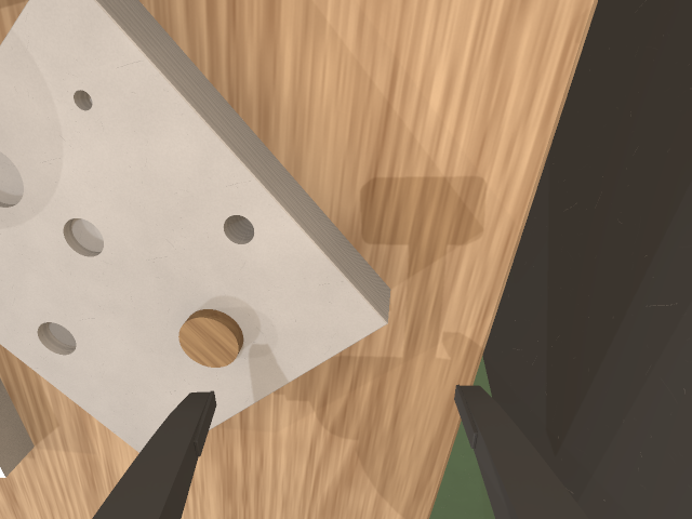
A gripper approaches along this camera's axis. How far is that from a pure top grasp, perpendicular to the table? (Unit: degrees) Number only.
28
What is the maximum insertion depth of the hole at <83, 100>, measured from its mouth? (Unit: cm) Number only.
0.8
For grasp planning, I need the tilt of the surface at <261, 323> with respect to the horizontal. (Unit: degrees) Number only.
0
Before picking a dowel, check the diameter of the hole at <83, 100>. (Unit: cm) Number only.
0.7
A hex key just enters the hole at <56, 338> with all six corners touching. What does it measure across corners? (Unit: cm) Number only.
1.9
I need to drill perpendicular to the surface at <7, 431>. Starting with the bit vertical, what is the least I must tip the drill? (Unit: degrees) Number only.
90
